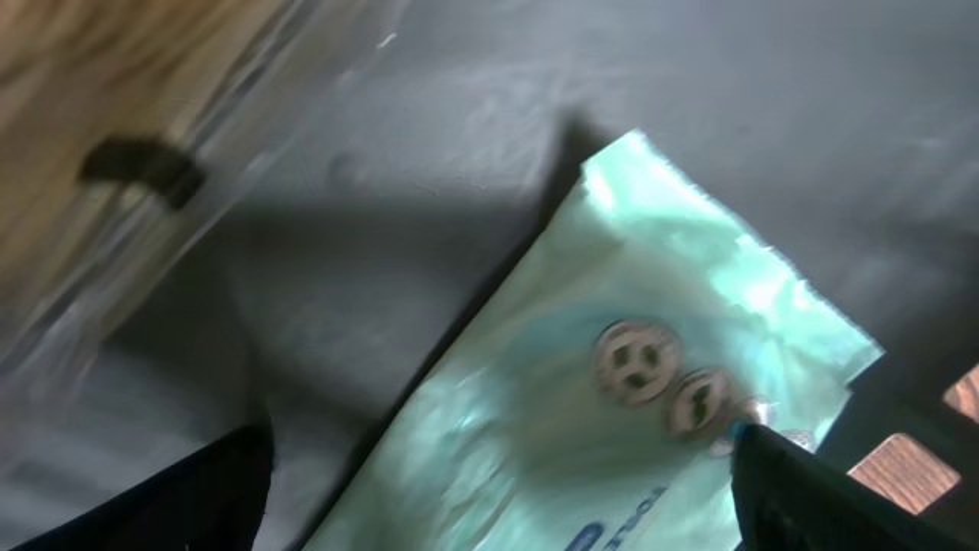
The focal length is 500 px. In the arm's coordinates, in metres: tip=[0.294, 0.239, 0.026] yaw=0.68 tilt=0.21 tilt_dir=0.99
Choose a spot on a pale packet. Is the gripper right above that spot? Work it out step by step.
Pale packet: at (612, 398)
Spot straight below the gripper: (486, 452)
Error right in the image ≈ 0.023 m
Error up in the image ≈ 0.014 m
Image right, in the arm's axes = (cos(yaw), sin(yaw)) = (cos(0.68), sin(0.68)) = (0.778, 0.629)
Image up, in the arm's axes = (-sin(yaw), cos(yaw)) = (-0.629, 0.778)
Move = error right × image right + error up × image up = 0.023 × (0.778, 0.629) + 0.014 × (-0.629, 0.778) = (0.009, 0.025) m
New position = tip + move = (0.294, 0.239) + (0.009, 0.025) = (0.303, 0.264) m
Distance to move = √(0.009² + 0.025²) = 0.027 m
Lined up (within 0.02 m)? 0.027 ≥ 0.02, so no
